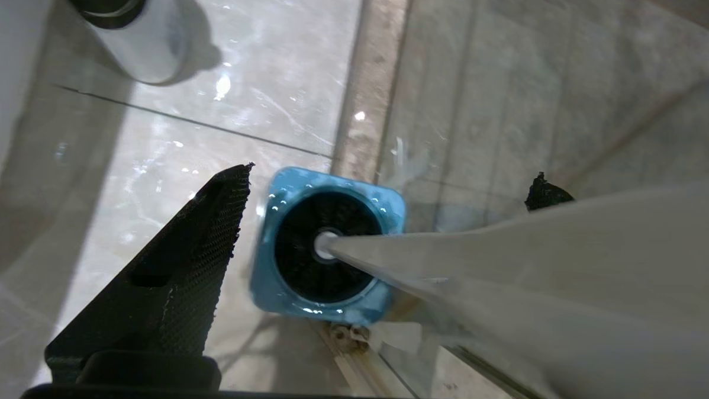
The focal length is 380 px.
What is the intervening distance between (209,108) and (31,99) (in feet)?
0.532

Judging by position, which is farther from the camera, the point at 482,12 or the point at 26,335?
the point at 482,12

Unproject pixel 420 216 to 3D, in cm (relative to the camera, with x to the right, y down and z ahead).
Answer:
(7.7, 2.0, 45.2)

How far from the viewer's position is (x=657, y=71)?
0.562 meters

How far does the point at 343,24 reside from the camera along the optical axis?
1.474 feet

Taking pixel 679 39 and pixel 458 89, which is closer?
pixel 458 89

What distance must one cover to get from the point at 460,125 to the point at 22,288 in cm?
49.0

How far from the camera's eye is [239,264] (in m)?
0.421

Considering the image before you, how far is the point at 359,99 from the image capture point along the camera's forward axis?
0.401m

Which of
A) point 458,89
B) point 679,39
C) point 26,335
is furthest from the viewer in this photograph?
point 679,39

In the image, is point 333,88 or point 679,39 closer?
point 333,88

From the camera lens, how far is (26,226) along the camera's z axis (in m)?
0.360

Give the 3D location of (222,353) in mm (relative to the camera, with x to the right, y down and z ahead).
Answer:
(-145, 168, 415)

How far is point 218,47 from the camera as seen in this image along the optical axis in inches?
16.23

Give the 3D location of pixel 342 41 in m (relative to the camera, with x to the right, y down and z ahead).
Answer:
(-0.015, -0.185, 0.448)

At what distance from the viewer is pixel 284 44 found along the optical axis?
43.2 centimetres

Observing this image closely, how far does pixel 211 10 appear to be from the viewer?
1.351 feet

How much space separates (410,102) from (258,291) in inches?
10.32

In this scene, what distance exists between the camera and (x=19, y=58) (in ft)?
1.137

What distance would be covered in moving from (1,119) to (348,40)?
0.351 m

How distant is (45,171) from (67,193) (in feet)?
0.089

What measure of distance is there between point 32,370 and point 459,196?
48.0 cm

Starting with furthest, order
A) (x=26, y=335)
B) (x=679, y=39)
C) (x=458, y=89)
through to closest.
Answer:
(x=679, y=39) → (x=458, y=89) → (x=26, y=335)
